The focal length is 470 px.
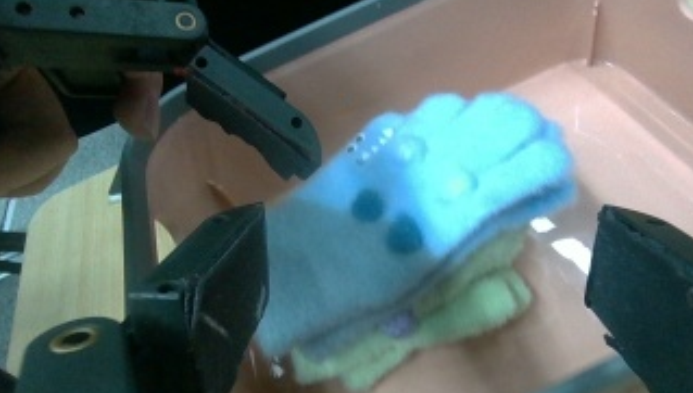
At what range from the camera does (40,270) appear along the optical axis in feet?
1.037

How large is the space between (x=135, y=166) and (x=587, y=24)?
0.813 feet

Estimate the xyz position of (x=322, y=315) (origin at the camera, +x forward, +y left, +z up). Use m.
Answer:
(0.149, 0.007, -0.038)

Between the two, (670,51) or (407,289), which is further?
(670,51)

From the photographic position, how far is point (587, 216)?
21.8 centimetres

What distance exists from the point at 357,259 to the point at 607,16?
0.678 feet

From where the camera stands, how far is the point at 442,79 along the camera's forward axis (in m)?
0.265

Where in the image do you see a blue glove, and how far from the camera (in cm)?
(465, 159), 16.9 cm

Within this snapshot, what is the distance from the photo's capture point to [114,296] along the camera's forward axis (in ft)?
0.928

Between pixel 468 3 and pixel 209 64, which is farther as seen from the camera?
pixel 468 3

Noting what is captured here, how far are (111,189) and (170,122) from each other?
14.0 centimetres

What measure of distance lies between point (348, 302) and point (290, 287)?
0.065 feet

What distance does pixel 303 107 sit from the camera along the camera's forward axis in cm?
25.2

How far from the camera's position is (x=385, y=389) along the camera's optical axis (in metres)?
0.199

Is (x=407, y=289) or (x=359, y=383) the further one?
(x=359, y=383)

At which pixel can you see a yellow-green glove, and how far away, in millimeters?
[444,318], 175 millimeters

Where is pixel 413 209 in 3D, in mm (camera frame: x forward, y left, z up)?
(163, -24, -5)

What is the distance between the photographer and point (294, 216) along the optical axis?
0.179 metres

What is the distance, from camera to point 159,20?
0.110 metres
